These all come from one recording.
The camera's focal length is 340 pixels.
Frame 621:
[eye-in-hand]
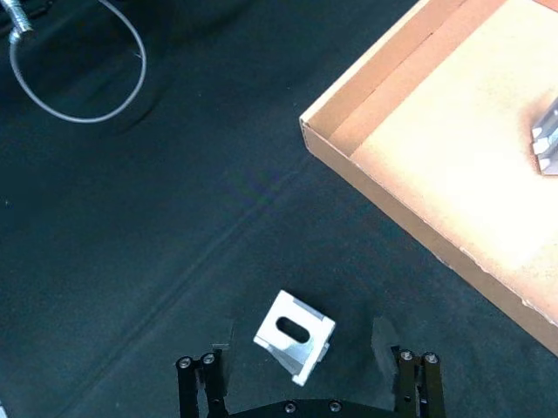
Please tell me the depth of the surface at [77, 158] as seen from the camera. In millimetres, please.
273 mm
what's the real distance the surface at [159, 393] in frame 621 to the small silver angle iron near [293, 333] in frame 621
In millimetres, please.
92 mm
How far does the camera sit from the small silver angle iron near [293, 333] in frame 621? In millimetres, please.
207 mm
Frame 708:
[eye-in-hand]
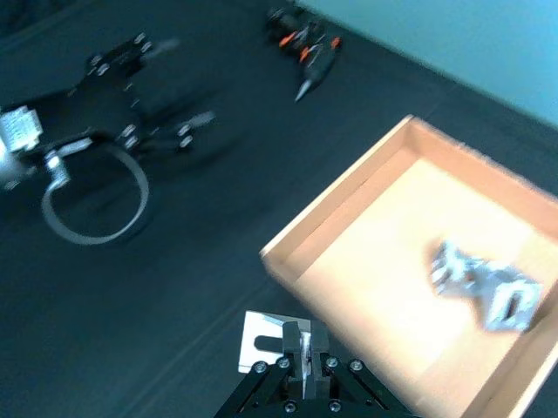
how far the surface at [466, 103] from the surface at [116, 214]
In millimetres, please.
403 mm
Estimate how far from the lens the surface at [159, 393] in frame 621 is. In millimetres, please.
212 mm
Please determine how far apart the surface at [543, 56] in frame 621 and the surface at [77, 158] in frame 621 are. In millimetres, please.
353 mm
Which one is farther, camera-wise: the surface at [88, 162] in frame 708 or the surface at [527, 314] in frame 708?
the surface at [88, 162] in frame 708
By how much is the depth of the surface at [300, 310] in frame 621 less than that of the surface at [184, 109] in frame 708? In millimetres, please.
218 mm
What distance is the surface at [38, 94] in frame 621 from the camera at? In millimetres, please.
300 mm
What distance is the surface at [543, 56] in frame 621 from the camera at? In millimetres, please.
236 mm
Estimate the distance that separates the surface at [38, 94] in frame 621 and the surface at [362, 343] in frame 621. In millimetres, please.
333 mm
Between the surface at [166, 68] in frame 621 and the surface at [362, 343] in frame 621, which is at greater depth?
the surface at [166, 68] in frame 621
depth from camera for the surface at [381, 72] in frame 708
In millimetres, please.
424 mm
